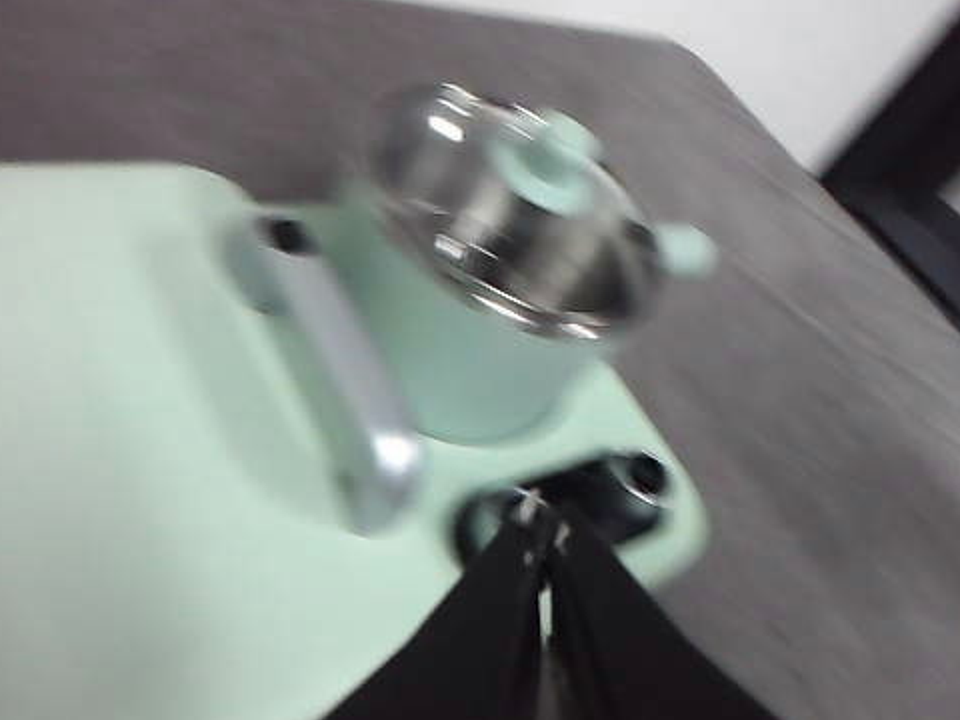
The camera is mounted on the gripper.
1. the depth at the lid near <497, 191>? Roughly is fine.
It's 41cm away.
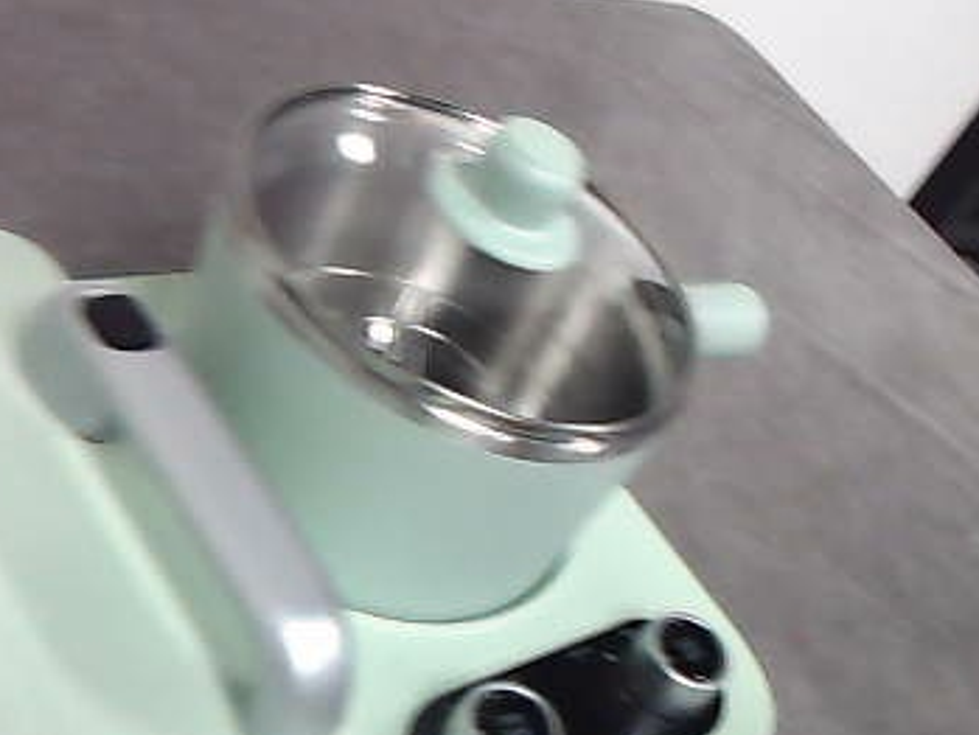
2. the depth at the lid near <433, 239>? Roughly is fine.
It's 39cm away.
